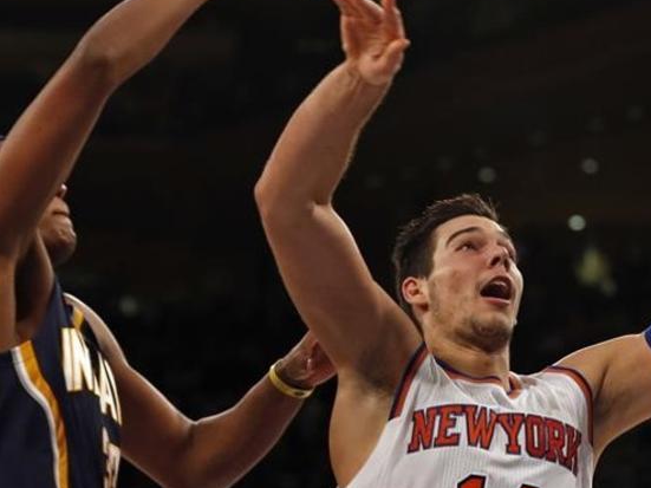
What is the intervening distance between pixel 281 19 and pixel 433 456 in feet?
66.6

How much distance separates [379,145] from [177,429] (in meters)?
17.5

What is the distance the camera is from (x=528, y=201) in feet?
76.1

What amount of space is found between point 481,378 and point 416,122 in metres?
17.1

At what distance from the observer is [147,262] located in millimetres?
26607

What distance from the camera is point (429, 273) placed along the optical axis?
4495 millimetres

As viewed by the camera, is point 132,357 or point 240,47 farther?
point 240,47

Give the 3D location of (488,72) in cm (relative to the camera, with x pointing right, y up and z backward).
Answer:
(176, 185, -2048)

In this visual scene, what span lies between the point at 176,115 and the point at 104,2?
2.97 meters

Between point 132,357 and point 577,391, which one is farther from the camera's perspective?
point 132,357

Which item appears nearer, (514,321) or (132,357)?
(514,321)

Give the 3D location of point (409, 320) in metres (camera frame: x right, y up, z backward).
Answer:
(0.19, -0.18, -4.39)

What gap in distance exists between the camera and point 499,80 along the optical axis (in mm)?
20487

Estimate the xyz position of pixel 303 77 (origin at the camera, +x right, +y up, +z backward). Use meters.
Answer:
(-0.26, 1.92, -21.99)

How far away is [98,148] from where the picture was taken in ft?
76.3

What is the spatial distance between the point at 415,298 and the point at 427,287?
0.04 meters

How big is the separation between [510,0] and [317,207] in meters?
16.9

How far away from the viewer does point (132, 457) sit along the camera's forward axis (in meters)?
4.86

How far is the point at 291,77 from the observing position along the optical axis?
22.1 metres

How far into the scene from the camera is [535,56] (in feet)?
65.9

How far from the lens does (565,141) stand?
22725 millimetres

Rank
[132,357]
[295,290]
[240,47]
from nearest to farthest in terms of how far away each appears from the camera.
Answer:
[295,290] → [132,357] → [240,47]

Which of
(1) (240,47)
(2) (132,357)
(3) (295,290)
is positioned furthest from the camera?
(1) (240,47)
